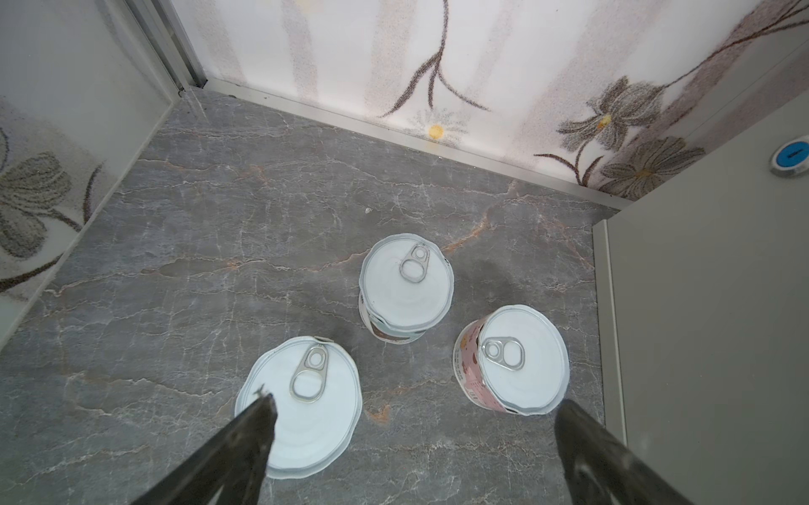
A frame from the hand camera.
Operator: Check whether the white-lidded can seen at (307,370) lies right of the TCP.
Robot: nope
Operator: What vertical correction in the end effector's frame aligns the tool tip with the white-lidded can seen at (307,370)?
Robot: 6.1 cm down
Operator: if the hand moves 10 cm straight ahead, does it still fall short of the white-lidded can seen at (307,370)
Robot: nope
